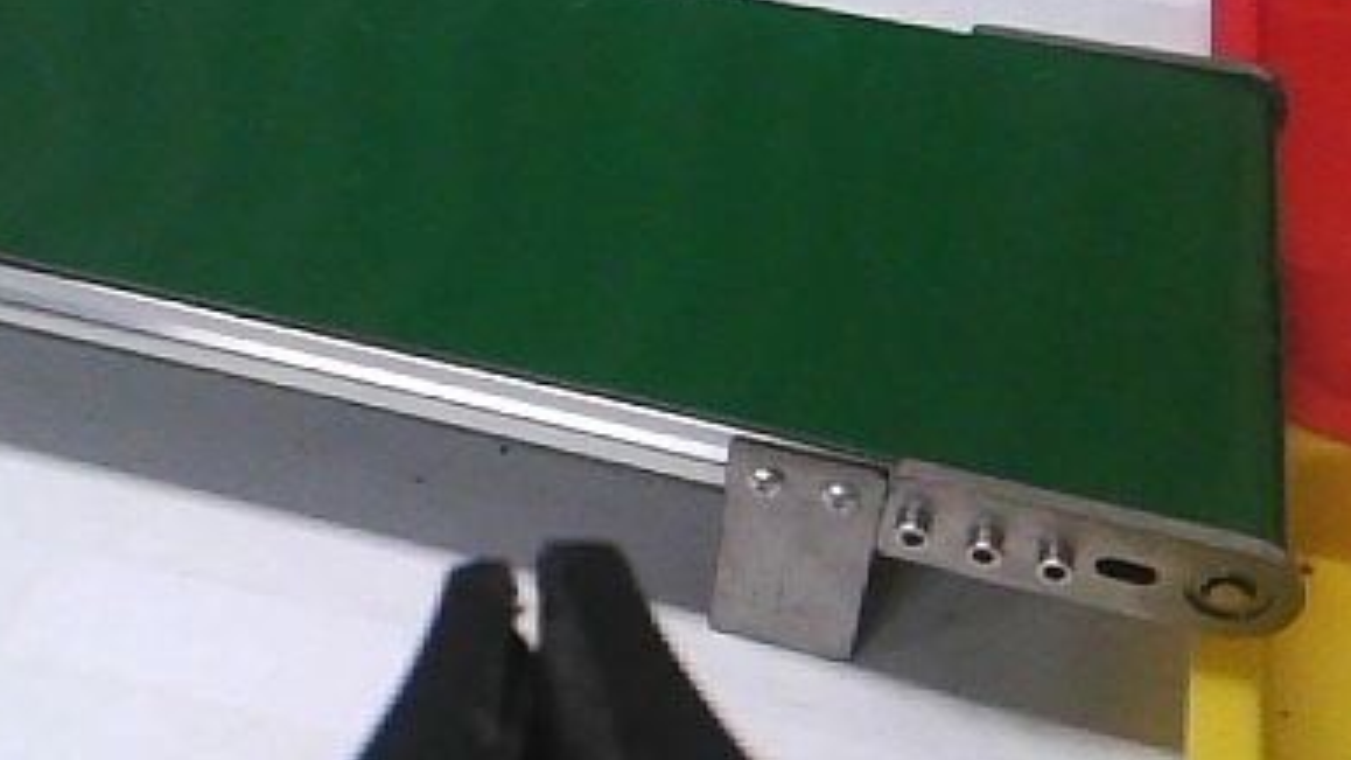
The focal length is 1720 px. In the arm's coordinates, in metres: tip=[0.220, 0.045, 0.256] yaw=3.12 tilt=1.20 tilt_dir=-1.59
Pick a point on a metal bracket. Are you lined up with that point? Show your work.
Metal bracket: pixel (813, 520)
Going straight down, the gripper lands: below the image
Gap right in the image ≈ 0.052 m
Gap up in the image ≈ 0.164 m
Image right, in the arm's axes = (cos(yaw), sin(yaw)) = (cos(3.12), sin(3.12)) = (-1.000, 0.022)
Image up, in the arm's axes = (-sin(yaw), cos(yaw)) = (-0.022, -1.000)
Move = gap right * image right + gap up * image up = 0.052 * (-1.000, 0.022) + 0.164 * (-0.022, -1.000) = (-0.056, -0.163) m
New position = tip + move = (0.220, 0.045) + (-0.056, -0.163) = (0.164, -0.118) m
Length of the move = sqrt((-0.056)^2 + (-0.163)^2) = 0.172 m
Lined up (within 0.02 m)? 0.172 >= 0.02, so no
